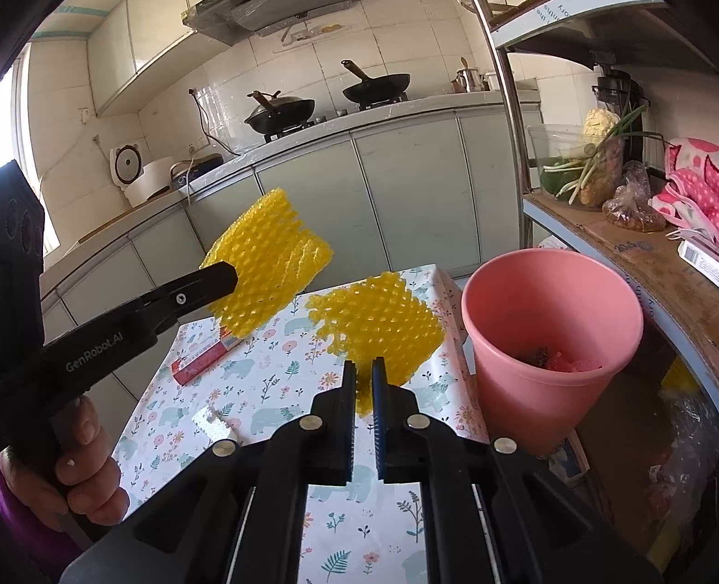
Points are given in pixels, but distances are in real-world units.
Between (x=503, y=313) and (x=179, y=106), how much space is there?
1.997 meters

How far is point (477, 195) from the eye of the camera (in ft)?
3.255

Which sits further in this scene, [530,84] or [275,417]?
[530,84]

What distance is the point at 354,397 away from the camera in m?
0.096

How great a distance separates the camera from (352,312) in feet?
0.448

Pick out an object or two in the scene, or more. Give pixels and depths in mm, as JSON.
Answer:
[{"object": "pink bin", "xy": [521, 396], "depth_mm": 230}]

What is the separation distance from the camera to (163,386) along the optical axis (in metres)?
0.383

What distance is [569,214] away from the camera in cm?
39.3

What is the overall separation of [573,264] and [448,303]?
19.3 cm

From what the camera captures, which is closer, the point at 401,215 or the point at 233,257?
the point at 233,257

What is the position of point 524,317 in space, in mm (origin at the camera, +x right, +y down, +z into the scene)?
(254, 39, 380)

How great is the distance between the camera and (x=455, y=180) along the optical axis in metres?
0.968

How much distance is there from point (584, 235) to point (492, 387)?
0.300 meters

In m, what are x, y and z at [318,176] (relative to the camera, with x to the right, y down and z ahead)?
(-0.153, -0.429, 0.983)

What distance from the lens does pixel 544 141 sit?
1.277 ft

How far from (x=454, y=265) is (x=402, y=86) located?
0.828 meters

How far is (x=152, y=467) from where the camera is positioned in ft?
0.783
